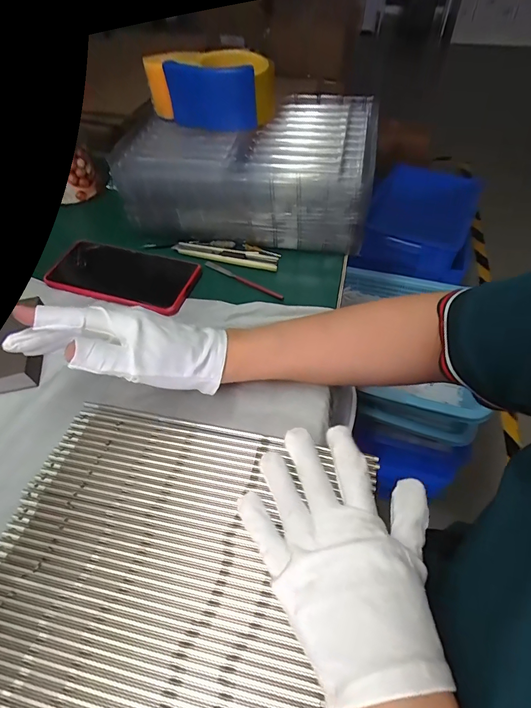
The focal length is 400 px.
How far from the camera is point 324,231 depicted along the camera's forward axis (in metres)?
0.43

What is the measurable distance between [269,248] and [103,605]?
37.0cm

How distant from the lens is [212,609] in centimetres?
25.4

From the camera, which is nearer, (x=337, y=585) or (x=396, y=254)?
(x=337, y=585)

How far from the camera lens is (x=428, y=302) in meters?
0.33

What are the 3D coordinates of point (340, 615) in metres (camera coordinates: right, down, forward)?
(0.040, 0.140, 0.212)

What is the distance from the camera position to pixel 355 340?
12.81 inches

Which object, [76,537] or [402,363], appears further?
[402,363]

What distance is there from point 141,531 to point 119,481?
44 millimetres

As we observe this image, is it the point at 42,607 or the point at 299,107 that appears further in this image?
the point at 299,107

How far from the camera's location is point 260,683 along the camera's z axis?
231 mm

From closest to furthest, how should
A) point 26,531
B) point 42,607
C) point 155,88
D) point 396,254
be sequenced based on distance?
1. point 42,607
2. point 26,531
3. point 155,88
4. point 396,254

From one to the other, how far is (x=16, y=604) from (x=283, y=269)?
14.88 inches

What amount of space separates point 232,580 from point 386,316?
22.9cm

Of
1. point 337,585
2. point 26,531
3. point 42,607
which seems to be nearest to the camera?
point 337,585

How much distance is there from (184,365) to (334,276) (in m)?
0.23

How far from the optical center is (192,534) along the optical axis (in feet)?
0.93

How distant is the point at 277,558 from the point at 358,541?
5.1 cm

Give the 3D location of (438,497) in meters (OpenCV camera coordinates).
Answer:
(0.392, 0.327, 0.898)

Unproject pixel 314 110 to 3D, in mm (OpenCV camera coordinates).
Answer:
(58, -288, 467)

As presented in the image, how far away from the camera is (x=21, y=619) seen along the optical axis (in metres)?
0.26

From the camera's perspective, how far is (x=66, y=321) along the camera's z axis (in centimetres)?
27.4

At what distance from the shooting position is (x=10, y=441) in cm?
33.3
